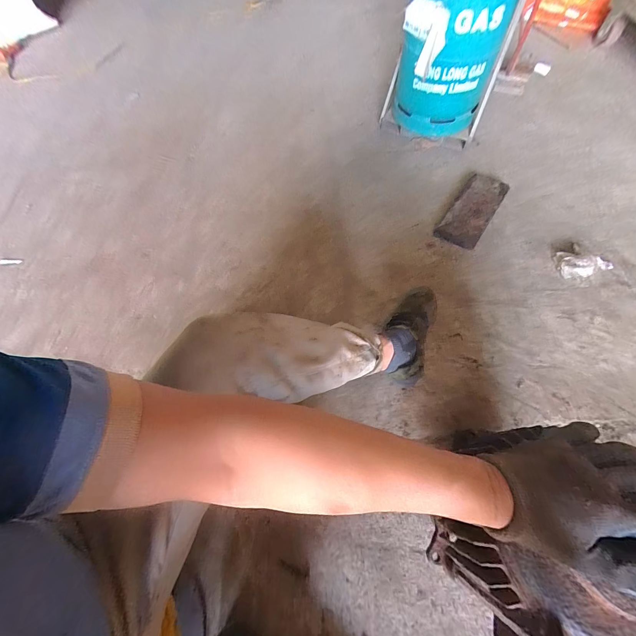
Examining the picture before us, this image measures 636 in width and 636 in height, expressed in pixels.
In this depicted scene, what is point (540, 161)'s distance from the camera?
994 millimetres

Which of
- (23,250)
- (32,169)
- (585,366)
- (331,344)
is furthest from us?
(32,169)

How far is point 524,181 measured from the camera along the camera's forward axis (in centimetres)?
94.4

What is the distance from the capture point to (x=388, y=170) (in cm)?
106.6

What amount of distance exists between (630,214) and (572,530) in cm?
108.2

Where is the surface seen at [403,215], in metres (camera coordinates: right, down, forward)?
(0.278, -0.334, 0.934)

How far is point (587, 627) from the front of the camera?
0.797 feet

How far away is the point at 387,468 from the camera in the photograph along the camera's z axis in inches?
9.68

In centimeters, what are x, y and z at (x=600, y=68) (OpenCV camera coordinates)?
(124.0, -109.7, 126.0)

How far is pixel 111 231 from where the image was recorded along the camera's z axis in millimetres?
1006

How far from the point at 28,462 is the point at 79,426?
0.089 feet

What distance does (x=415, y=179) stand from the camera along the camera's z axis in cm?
101.1

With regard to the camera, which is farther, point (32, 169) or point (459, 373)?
point (32, 169)

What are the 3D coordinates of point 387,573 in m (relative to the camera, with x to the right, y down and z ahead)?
(0.123, 0.454, 0.510)

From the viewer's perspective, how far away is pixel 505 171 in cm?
96.6

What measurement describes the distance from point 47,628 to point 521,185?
4.251ft

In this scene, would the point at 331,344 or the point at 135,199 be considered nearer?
the point at 331,344

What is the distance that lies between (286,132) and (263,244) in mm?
658

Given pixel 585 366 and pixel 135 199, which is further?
pixel 135 199

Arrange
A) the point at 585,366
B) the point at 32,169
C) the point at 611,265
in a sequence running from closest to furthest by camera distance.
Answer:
the point at 585,366 < the point at 611,265 < the point at 32,169

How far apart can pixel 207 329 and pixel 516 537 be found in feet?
1.299

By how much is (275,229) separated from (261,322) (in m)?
0.572

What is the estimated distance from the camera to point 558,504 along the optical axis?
0.793 ft
